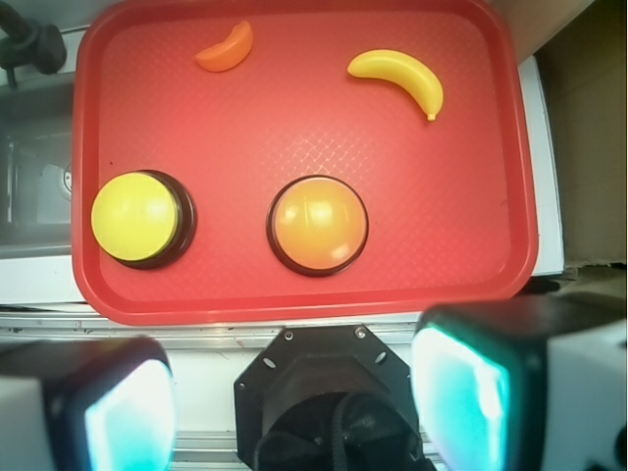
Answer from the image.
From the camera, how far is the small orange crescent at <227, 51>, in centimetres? approx. 30.3 centimetres
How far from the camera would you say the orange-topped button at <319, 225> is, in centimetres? approx. 27.9 centimetres
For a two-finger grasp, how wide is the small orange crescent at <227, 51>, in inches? approx. 1.0 inches
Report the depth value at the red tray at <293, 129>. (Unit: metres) approx. 0.316 metres
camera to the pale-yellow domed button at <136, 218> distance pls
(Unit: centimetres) approx. 26.9 centimetres
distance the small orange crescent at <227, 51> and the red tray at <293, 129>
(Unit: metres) approx. 0.097 metres
